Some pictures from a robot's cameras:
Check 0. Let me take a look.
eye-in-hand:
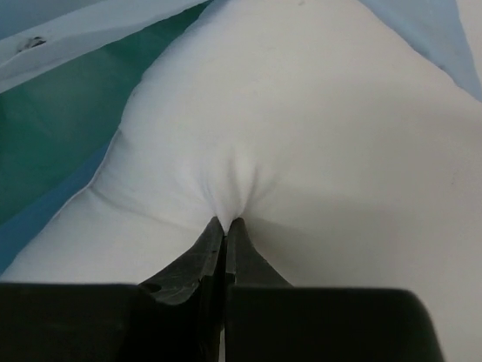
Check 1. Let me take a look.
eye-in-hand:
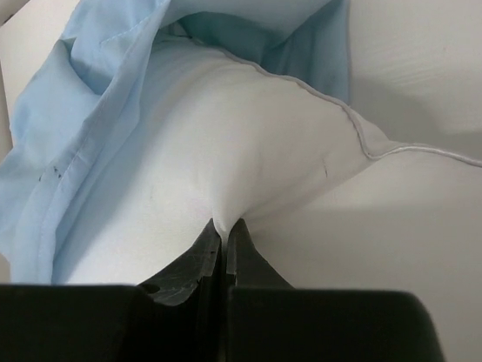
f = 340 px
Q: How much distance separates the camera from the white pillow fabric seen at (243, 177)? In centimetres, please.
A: 15.1
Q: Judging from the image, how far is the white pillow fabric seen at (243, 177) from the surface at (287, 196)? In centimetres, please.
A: 3.5
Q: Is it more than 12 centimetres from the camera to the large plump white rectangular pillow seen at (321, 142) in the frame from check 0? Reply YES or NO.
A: YES
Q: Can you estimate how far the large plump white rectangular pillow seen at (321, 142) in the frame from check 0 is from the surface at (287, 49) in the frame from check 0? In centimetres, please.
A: 5.8
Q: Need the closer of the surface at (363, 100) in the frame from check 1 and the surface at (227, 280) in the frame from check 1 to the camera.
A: surface at (227, 280) in the frame from check 1
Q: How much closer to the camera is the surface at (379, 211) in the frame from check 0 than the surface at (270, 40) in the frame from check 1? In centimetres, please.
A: 6.7
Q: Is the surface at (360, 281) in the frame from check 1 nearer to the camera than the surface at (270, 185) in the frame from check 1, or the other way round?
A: surface at (270, 185) in the frame from check 1
